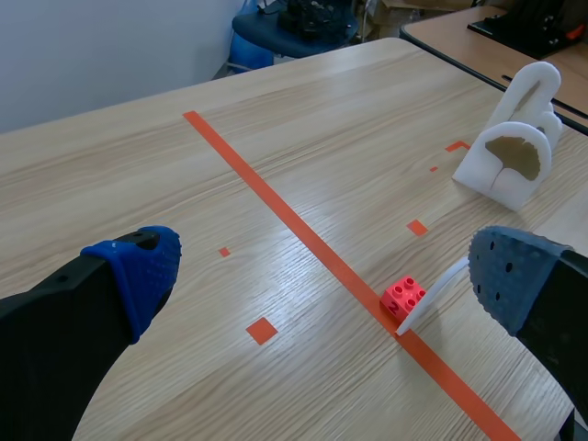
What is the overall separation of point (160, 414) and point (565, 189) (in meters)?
0.563

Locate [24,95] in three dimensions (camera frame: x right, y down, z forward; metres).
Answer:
(-0.678, -0.331, 0.888)

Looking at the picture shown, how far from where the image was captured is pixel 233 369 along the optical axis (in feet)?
0.940

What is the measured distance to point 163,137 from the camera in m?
0.463

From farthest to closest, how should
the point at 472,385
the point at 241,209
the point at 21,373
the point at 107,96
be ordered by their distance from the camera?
the point at 107,96 > the point at 241,209 > the point at 472,385 > the point at 21,373

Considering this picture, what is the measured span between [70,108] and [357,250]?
40.40 inches

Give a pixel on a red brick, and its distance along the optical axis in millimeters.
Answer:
(403, 296), 329 millimeters

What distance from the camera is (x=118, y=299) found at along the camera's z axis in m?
0.089

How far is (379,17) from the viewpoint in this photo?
1867mm

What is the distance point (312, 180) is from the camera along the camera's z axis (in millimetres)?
444

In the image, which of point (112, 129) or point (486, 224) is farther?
point (112, 129)

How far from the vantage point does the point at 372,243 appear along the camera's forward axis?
15.36 inches

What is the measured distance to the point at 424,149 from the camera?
516 millimetres

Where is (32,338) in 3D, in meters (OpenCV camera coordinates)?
(-0.047, 0.020, 0.064)

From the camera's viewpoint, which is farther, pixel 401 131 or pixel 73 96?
pixel 73 96

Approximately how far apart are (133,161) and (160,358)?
247 mm

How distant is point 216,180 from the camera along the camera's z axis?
424 mm

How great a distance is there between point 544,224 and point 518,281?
0.436 meters
